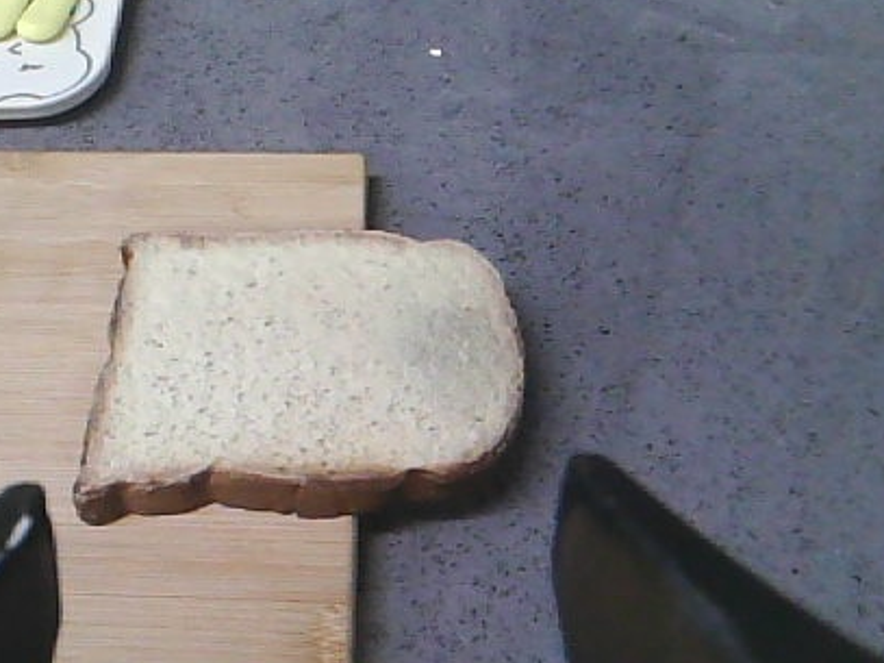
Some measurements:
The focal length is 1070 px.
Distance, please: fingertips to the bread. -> About 8.9 in from the bread.
